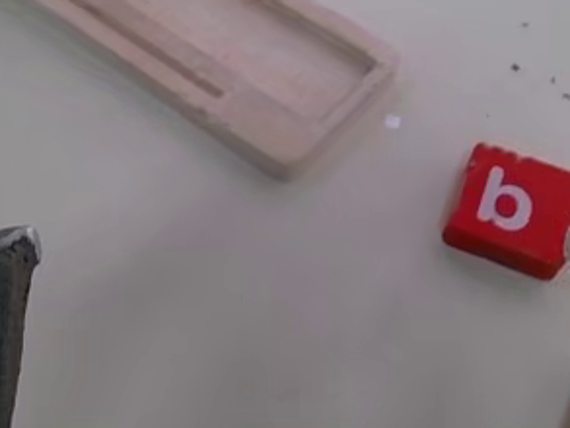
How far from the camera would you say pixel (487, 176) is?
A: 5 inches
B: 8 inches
B
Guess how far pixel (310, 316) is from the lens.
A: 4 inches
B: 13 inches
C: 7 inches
C
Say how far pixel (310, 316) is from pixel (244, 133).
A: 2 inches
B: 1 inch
A
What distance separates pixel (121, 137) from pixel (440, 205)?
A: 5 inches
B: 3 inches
B
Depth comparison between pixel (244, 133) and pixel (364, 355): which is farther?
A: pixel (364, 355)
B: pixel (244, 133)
B
